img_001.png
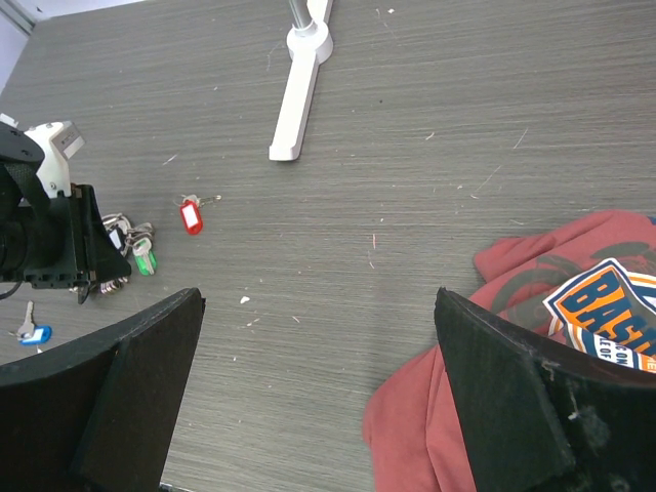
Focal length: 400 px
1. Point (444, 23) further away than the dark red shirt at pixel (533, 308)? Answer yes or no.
Yes.
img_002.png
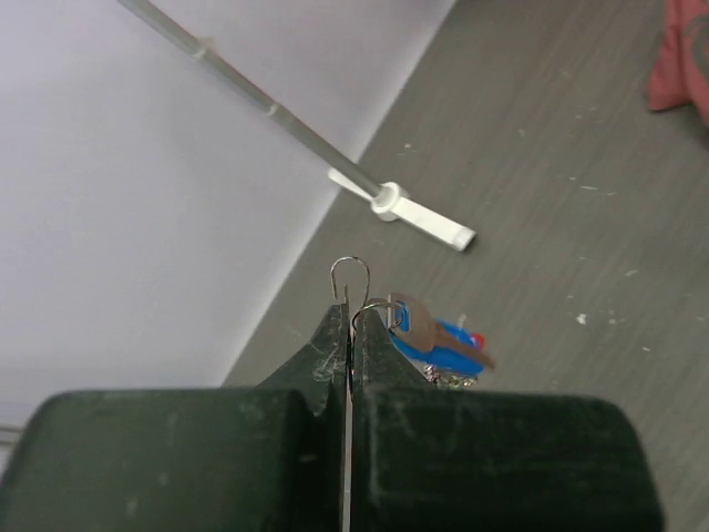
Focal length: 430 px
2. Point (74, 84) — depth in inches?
23.3 in.
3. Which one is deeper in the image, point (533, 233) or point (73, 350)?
Point (73, 350).
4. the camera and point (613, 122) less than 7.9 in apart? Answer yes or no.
No.
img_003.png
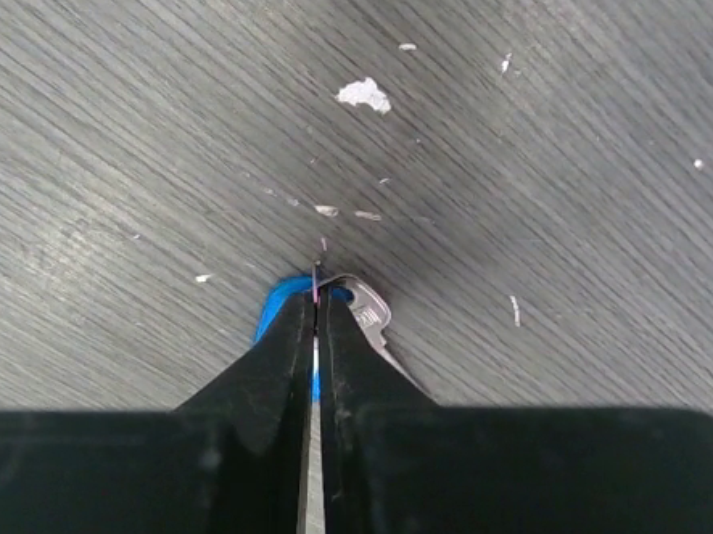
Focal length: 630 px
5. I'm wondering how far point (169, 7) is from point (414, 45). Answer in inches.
1.8 in.
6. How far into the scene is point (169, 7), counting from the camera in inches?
4.5 in.
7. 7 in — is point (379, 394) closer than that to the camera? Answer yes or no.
Yes.
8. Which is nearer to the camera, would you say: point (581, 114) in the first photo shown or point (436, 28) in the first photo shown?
Point (581, 114) in the first photo shown.
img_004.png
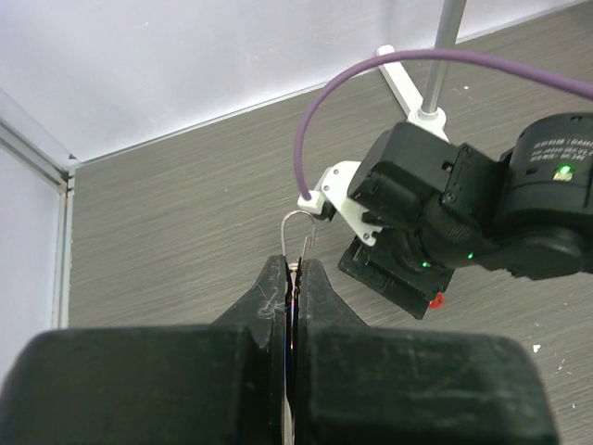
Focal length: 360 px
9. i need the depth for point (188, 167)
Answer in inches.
24.7 in.
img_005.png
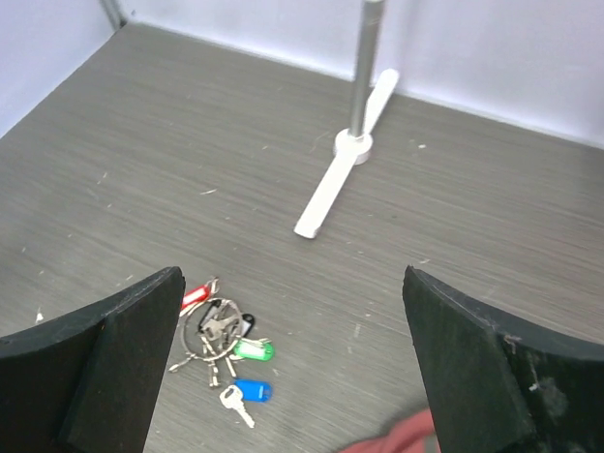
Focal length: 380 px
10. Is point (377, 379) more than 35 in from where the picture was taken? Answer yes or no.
No.
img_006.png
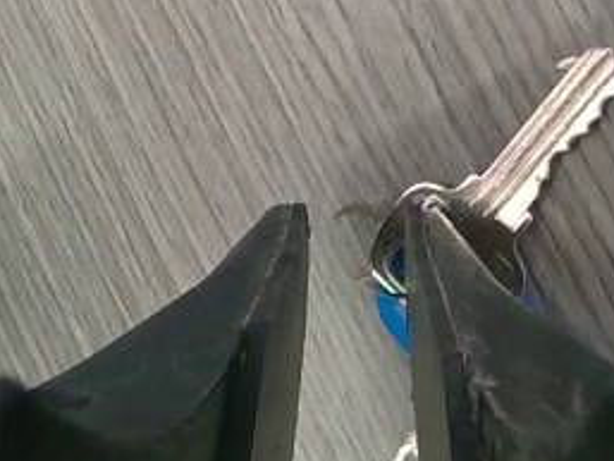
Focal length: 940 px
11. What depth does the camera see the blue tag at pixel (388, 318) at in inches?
6.4 in.
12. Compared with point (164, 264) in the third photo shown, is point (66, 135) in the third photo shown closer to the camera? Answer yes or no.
Yes.
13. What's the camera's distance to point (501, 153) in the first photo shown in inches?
16.4 in.
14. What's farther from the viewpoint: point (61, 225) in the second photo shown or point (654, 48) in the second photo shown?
Point (61, 225) in the second photo shown.
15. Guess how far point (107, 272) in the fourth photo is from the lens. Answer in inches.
22.0 in.
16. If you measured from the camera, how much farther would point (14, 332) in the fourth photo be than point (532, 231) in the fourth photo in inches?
12.3 in.
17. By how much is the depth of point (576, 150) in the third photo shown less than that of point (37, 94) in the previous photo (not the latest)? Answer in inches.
24.8 in.
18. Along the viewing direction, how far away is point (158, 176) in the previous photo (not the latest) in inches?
24.6 in.
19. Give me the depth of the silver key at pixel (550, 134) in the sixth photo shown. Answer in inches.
5.6 in.
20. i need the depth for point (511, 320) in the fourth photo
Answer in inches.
17.0 in.
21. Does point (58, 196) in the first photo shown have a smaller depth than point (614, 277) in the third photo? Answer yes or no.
No.
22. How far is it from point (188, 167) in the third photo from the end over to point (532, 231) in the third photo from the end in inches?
21.6 in.
